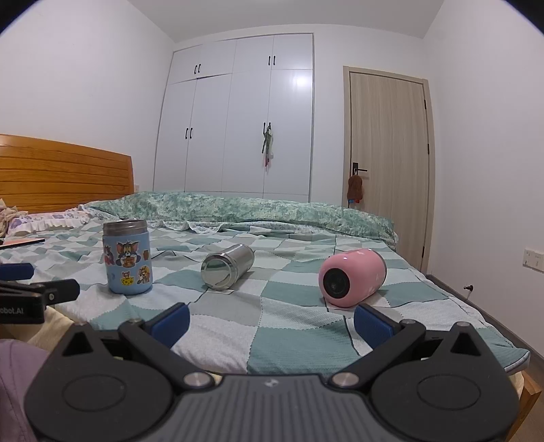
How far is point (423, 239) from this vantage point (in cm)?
215.8

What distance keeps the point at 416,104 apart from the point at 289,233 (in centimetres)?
214.4

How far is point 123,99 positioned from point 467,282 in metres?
3.426

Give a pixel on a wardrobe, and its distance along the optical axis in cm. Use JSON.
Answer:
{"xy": [238, 119], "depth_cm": 232.5}

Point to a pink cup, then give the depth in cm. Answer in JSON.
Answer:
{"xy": [352, 276], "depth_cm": 34.6}

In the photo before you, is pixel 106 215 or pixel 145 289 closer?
pixel 145 289

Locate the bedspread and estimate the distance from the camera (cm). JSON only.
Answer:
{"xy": [289, 326], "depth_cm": 28.5}

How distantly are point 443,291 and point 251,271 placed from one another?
389 millimetres

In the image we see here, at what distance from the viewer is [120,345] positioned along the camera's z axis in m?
0.076

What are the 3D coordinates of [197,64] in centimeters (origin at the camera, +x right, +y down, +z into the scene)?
(-89.8, -212.9, 231.4)

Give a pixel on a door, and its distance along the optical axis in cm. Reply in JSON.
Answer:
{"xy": [388, 143], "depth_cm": 210.5}

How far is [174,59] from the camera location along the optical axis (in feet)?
7.728

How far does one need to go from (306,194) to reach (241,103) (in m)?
1.182

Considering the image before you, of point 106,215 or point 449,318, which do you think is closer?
point 449,318

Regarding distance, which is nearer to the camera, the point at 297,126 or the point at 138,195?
the point at 138,195

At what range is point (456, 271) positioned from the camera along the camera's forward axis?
1680 millimetres

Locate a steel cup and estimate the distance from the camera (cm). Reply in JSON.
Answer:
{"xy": [227, 266], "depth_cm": 41.3}

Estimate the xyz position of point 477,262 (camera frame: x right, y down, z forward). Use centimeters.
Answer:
(145.7, 11.7, 137.8)

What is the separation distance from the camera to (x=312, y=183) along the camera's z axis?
228.5 centimetres

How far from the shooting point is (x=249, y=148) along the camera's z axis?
234.6cm

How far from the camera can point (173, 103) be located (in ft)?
7.987

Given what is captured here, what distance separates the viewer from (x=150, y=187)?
8.392ft
